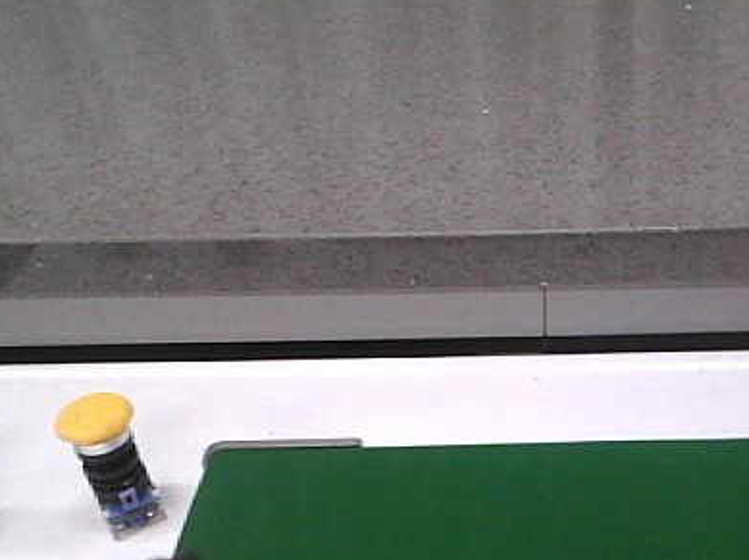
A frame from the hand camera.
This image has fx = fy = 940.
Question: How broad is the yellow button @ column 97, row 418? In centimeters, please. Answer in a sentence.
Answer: A gripper closing on the yellow button @ column 97, row 418 needs an opening of about 3.6 centimeters.

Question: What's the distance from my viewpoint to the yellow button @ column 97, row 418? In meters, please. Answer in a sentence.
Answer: The yellow button @ column 97, row 418 sits 0.486 meters from the camera.

